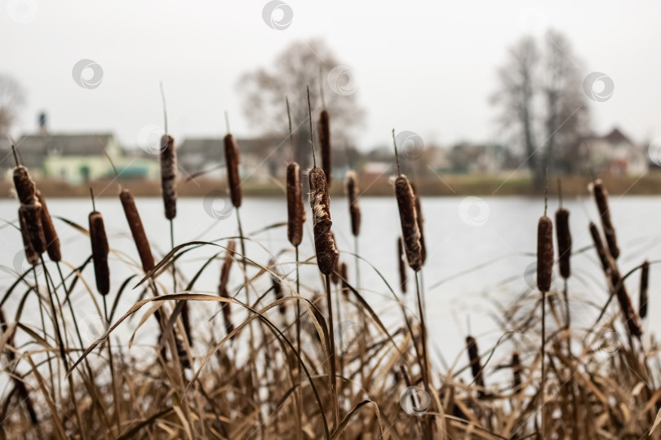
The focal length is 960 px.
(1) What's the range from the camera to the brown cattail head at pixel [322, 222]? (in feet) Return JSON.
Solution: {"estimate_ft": 5}
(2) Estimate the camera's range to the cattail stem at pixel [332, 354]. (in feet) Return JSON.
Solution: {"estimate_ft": 5}
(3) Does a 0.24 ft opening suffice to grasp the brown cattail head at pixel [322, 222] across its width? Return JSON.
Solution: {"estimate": true}
